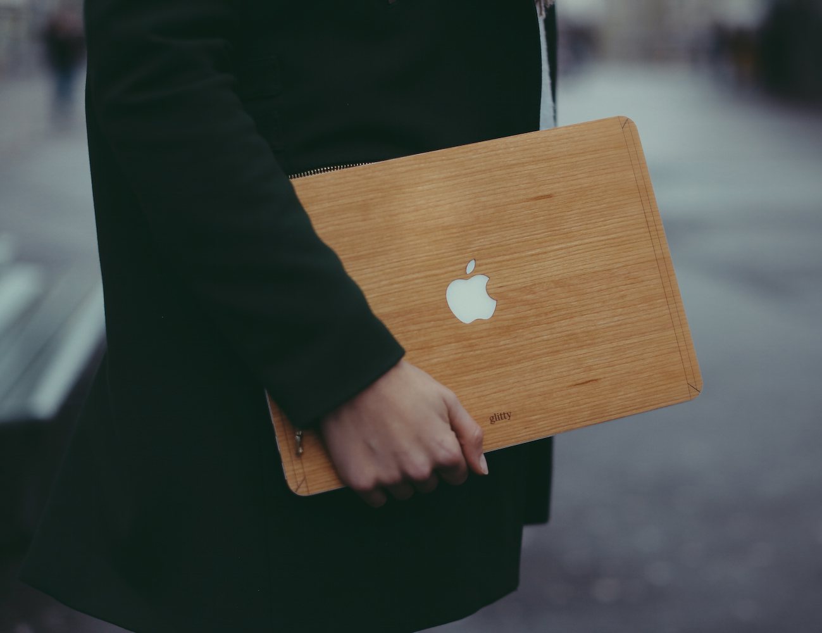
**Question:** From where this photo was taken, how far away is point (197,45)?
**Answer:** The depth is 95.9 cm.

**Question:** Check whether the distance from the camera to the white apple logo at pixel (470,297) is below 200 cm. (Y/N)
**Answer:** Y

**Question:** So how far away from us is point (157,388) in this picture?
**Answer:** It's roughly 106.1 cm from the lens.

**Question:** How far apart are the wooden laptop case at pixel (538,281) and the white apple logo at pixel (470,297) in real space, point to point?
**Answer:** Estimated: 6.1 cm.

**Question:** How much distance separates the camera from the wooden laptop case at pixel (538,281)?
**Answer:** 107.9 cm or so.

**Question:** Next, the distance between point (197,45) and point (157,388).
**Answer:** The distance is about 27.3 cm.

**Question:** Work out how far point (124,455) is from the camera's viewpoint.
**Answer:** I'd estimate 107.8 cm.

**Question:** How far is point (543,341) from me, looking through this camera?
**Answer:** I'd estimate 107.8 cm.

